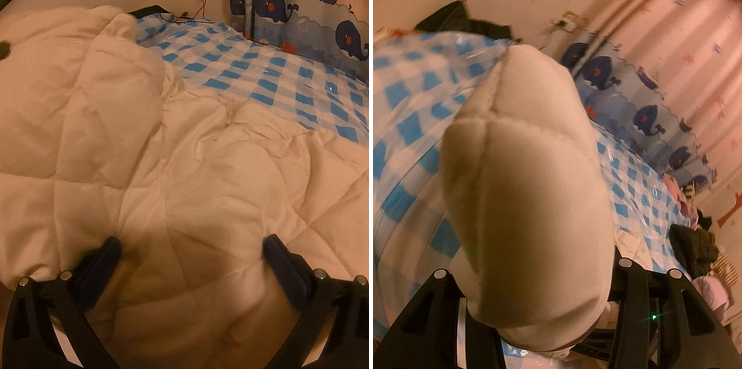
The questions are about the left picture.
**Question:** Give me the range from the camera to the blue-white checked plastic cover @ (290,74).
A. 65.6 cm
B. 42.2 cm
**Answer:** B. 42.2 cm

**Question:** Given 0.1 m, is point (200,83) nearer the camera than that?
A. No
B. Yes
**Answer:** A. No

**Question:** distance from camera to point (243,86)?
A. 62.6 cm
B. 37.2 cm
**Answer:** B. 37.2 cm

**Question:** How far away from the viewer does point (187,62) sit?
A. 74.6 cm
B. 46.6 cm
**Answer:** B. 46.6 cm

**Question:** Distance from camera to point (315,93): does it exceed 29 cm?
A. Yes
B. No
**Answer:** A. Yes

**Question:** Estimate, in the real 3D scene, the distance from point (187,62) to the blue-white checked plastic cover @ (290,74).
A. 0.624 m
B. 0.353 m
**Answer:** B. 0.353 m

